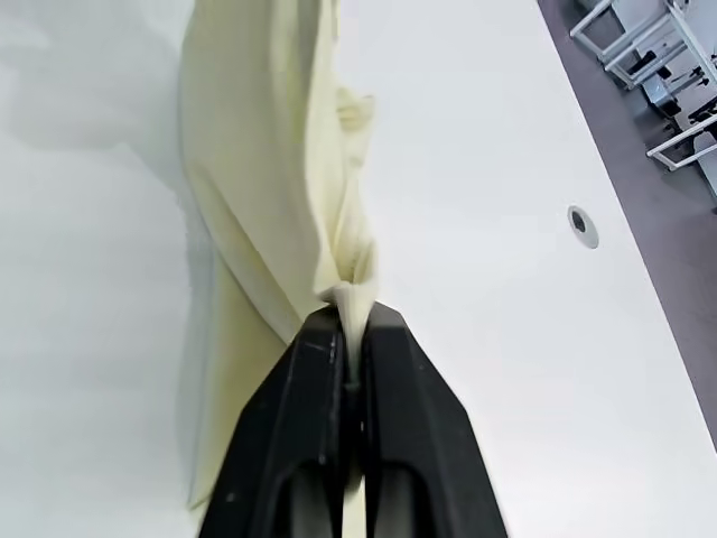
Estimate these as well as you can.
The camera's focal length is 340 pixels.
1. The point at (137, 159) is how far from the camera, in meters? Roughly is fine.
0.18
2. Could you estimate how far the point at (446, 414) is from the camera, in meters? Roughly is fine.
0.06
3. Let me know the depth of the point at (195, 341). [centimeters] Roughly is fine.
17
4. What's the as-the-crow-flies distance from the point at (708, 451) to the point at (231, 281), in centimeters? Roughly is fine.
54
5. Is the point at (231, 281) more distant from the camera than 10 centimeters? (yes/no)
Yes
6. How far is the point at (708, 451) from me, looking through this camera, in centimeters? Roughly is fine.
38
